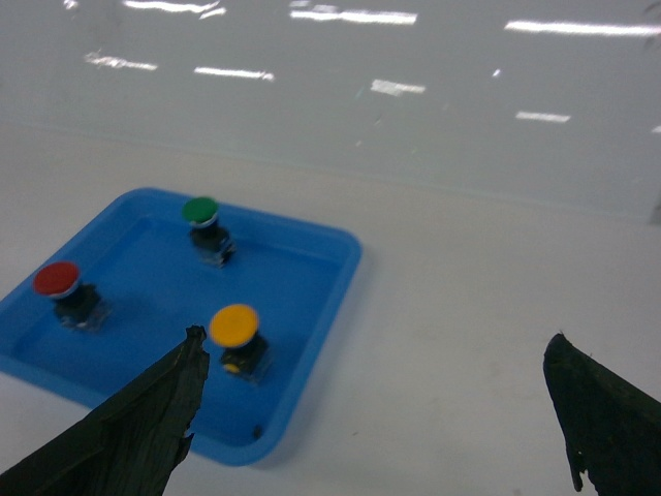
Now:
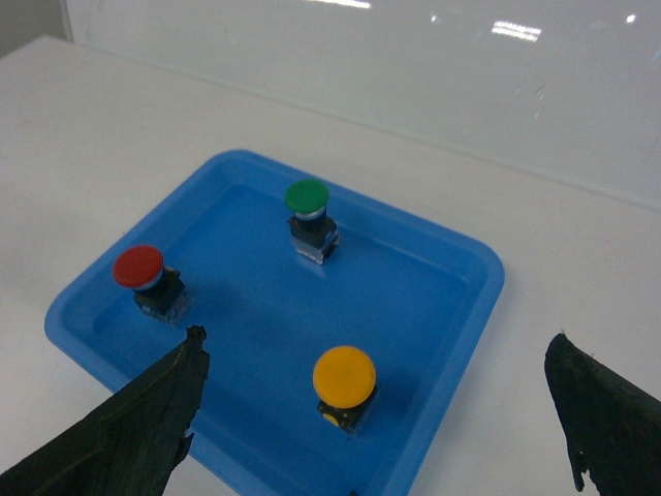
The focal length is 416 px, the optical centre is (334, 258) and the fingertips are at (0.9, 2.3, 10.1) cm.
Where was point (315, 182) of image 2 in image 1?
[206, 198]
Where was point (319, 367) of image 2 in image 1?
[214, 321]
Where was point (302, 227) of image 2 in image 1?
[201, 237]
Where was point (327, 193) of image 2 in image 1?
[217, 205]
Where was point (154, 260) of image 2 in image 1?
[71, 271]
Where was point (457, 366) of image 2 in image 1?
[326, 318]
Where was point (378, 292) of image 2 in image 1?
[269, 281]
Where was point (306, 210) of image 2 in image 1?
[200, 219]
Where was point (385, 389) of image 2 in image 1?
[277, 345]
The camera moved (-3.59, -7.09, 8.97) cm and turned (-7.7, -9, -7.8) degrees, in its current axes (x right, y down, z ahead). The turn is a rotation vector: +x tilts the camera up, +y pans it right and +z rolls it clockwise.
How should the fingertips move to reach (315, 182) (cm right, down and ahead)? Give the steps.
In image 1: (206, 198)
Lens distortion: small
Without the rotation = (206, 198) rotated by (7.7, 9, 7.8) degrees = (285, 130)
Shift in y = 130 - 182 = -52 px
Pixels from centre = 130 - 258 = -128 px
Depth = (focal length * move down - pixels from centre * move ahead) / shift = (416 * (-7.09) - (-128) * 8.97) / (-52) = (-2949.44 - (-1148.16)) / (-52) = -1801.28 / (-52) = 34.6 cm
Right of the camera = (x - centre x) * depth / focal length = (315 - 334) * 34.6 / 416 = -1.6 cm
Down from the camera = (y - centre y) * depth / focal length = (182 - 258) * 34.6 / 416 = -6.3 cm
From the fingertips = (right, down, depth) - fingertips = (-1.6, -6.3, 34.6) - (0.9, 2.3, 10.1) = (-2.5, -8.6, 24.5) cm
Between the fingers? no
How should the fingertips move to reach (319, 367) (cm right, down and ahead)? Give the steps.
In image 1: (214, 321)
Lens distortion: small
Without the rotation = (214, 321) rotated by (7.7, 9, 7.8) degrees = (280, 252)
Shift in y = 252 - 367 = -115 px
Pixels from centre = 252 - 258 = -6 px
Depth = (focal length * move down - pixels from centre * move ahead) / shift = (416 * (-7.09) - (-6) * 8.97) / (-115) = (-2949.44 - (-53.82)) / (-115) = -2895.62 / (-115) = 25.2 cm
Right of the camera = (x - centre x) * depth / focal length = (319 - 334) * 25.2 / 416 = -0.9 cm
Down from the camera = (y - centre y) * depth / focal length = (367 - 258) * 25.2 / 416 = 6.6 cm
From the fingertips = (right, down, depth) - fingertips = (-0.9, 6.6, 25.2) - (0.9, 2.3, 10.1) = (-1.8, 4.3, 15.1) cm
Between the fingers? no
